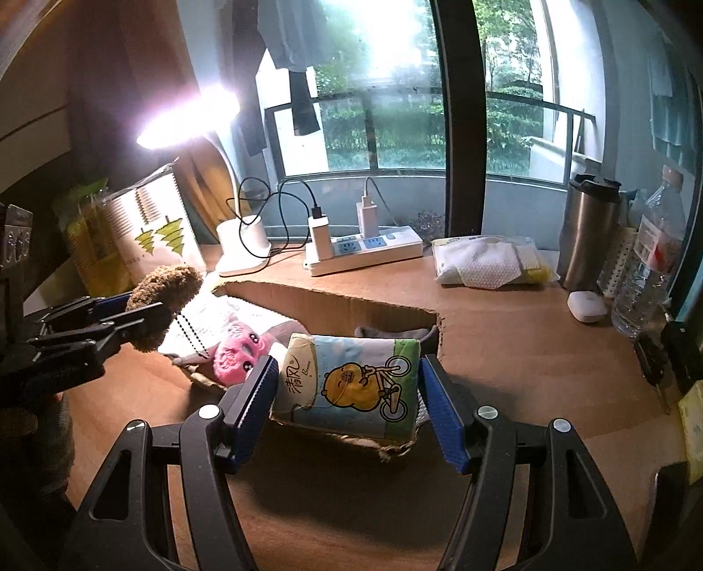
Operator: Locate the brown plush and estimate the distance from the camera (meters).
Robot: [165, 290], 0.16 m
Operator: How far apart, point to point, are the bicycle located at [347, 387] and the surface at [213, 205]? Report lengths in meters. Roughly is fine.
Robot: Roughly 0.52 m
Operator: At which pixel can you see the pink plush, and how far away, in meters?
Robot: [235, 356], 0.24 m
